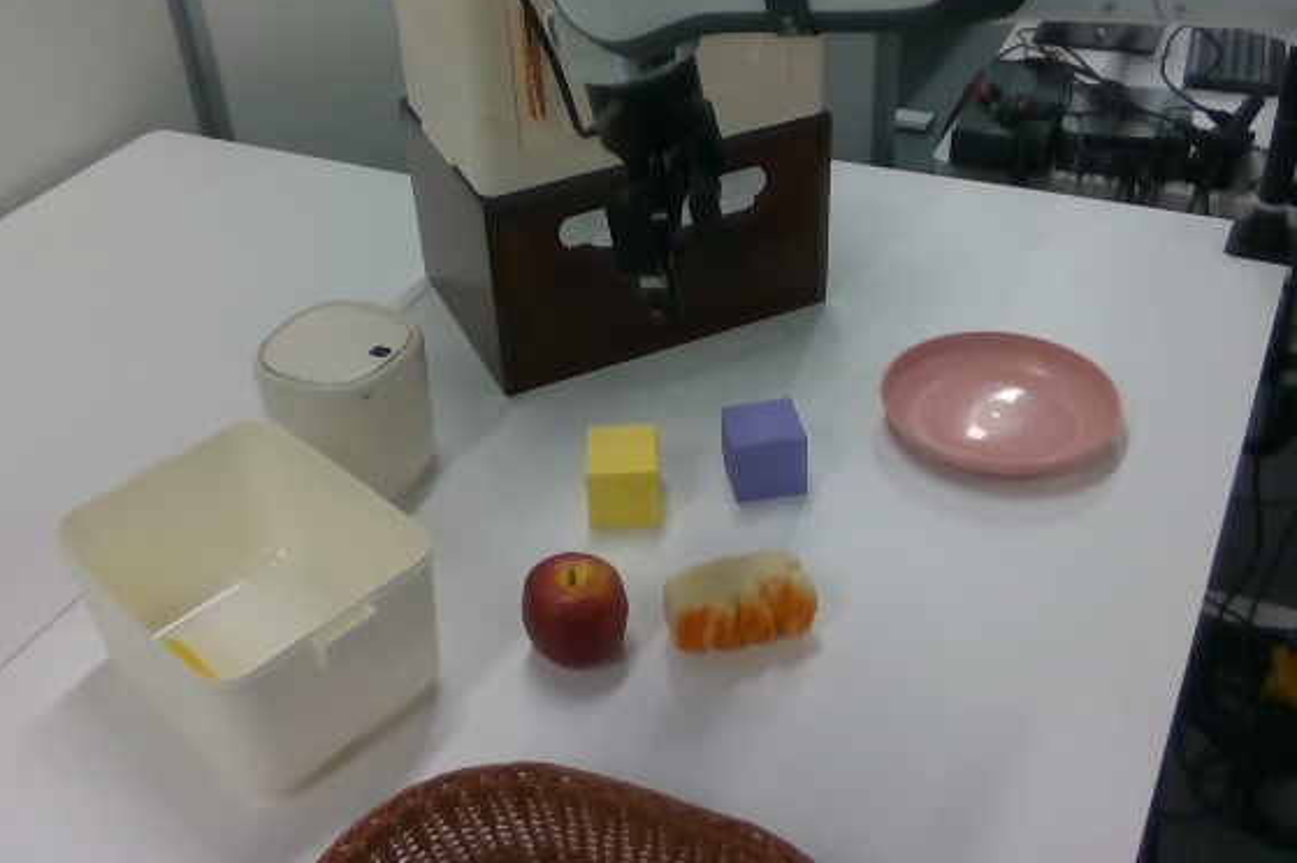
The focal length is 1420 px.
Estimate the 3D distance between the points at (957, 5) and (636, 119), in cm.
28.1
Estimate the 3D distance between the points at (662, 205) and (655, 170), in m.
0.031
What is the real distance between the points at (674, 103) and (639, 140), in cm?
3.3
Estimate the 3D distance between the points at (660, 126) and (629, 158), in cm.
3.2
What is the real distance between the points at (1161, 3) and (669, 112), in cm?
33.1
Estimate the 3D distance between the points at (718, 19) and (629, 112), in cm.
18.5
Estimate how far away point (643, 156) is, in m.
0.922
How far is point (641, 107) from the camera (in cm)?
90.3
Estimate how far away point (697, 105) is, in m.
0.921
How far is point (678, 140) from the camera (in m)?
0.918
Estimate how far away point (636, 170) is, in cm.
93.0
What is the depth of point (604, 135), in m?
0.934
